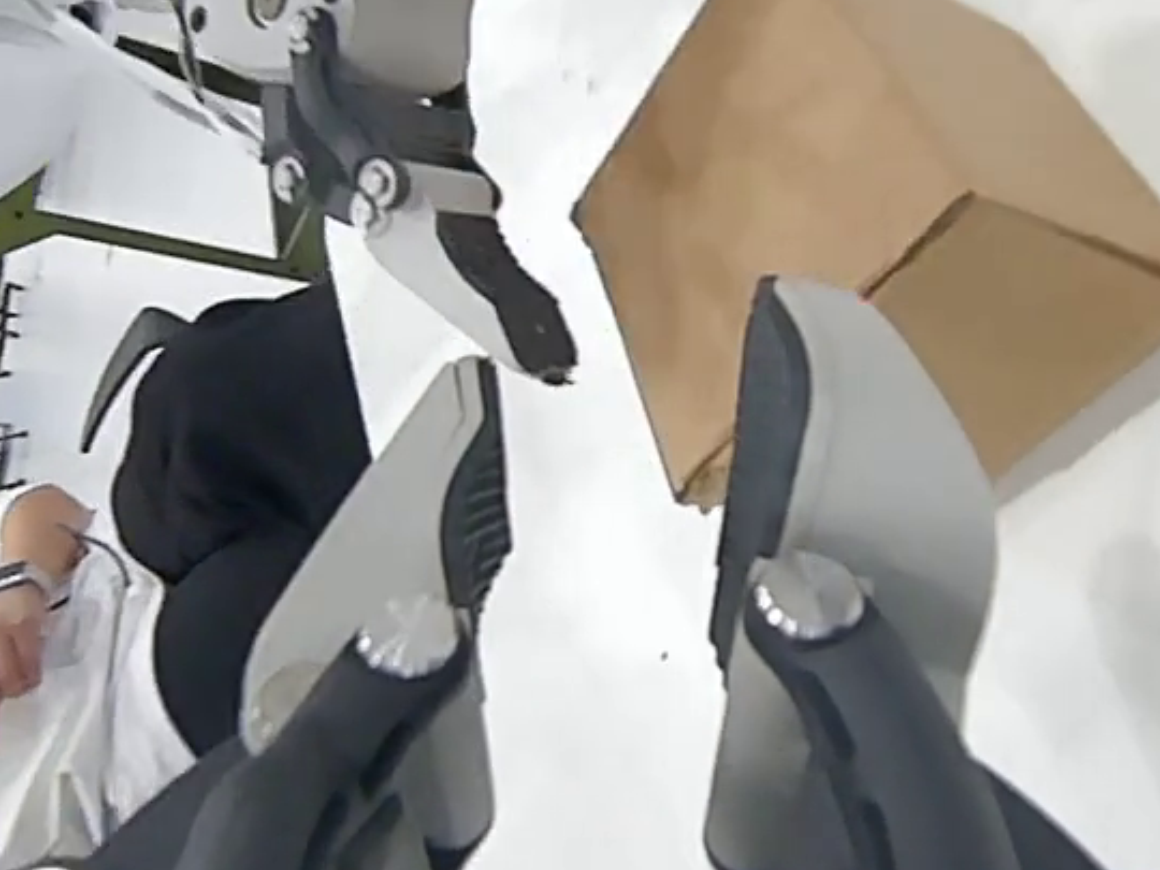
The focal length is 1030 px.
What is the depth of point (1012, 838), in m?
0.076
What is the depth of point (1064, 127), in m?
0.199
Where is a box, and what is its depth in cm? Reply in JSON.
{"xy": [834, 121], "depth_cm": 17.3}
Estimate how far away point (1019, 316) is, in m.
0.175
